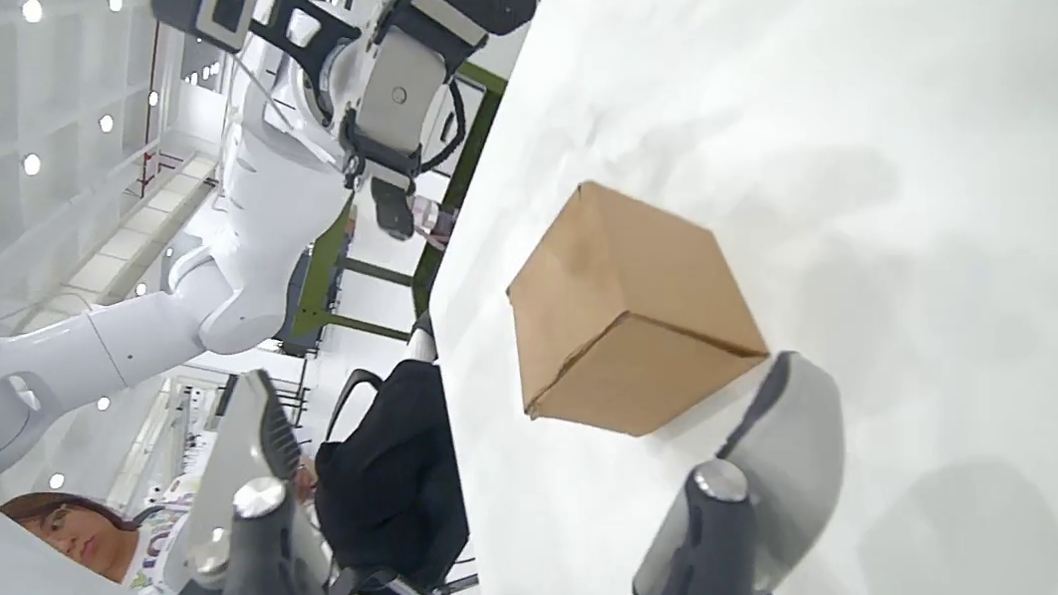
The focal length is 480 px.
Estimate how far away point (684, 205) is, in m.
0.27
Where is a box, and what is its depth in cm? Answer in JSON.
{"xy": [633, 316], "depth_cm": 17.8}
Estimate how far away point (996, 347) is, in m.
0.13
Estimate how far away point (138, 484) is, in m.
4.99
